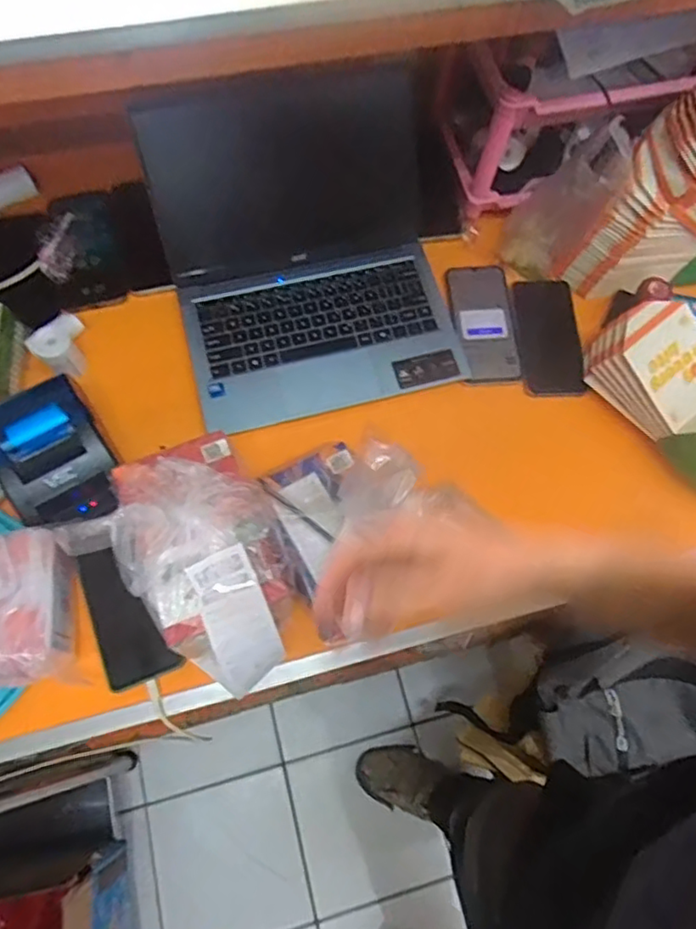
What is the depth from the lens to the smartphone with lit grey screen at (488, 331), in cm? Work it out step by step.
Edge pixels: (473, 267), (491, 383)
Actual size across the line of sight ≈ 14.8 cm
Apparent size = sqrt((491 - 473)^2 + (383 - 267)^2) = 117 px
Focal length ≈ 600 px
Depth = focal length * actual size / apparent size = 600 * 14.8 / 117 = 75.9 cm
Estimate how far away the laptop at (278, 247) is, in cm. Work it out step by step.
Edge pixels: (266, 76), (344, 409)
Actual size across the line of sight ≈ 40.5 cm
Apparent size = sqrt((344 - 266)^2 + (409 - 76)^2) = 342 px
Depth = focal length * actual size / apparent size = 600 * 40.5 / 342 = 71.1 cm
